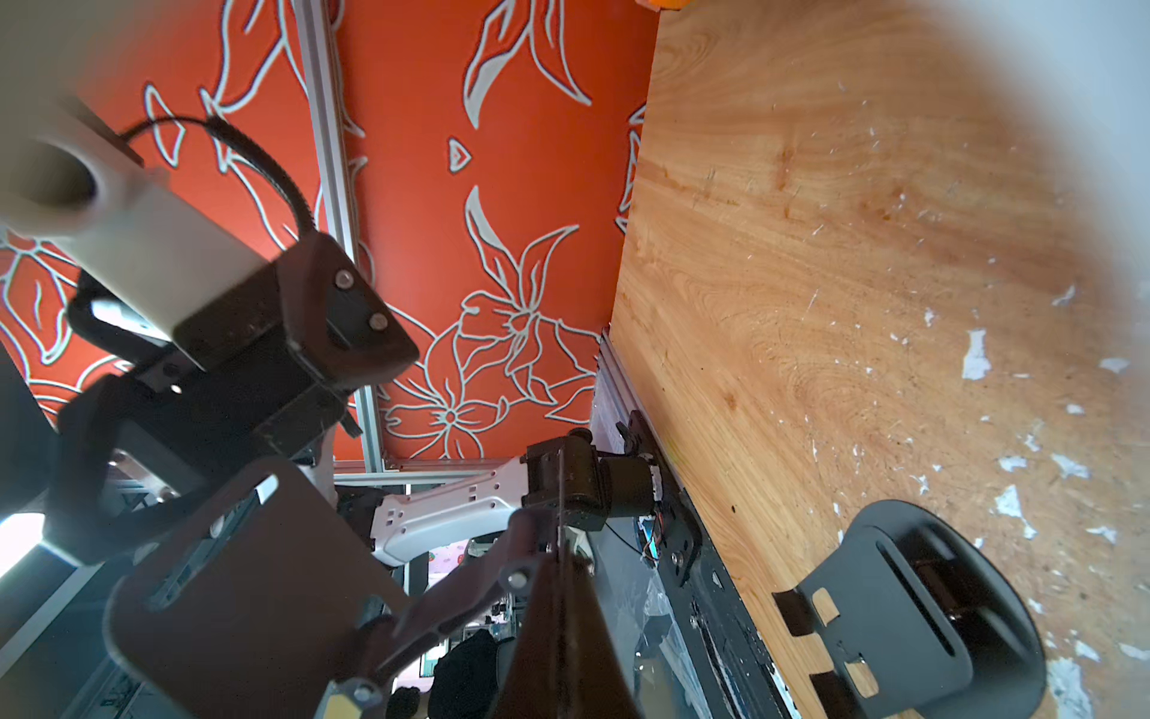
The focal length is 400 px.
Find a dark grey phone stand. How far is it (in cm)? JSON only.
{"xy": [932, 622], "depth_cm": 16.5}
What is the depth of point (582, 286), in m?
0.700
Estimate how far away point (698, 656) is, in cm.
37.5
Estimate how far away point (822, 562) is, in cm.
21.8
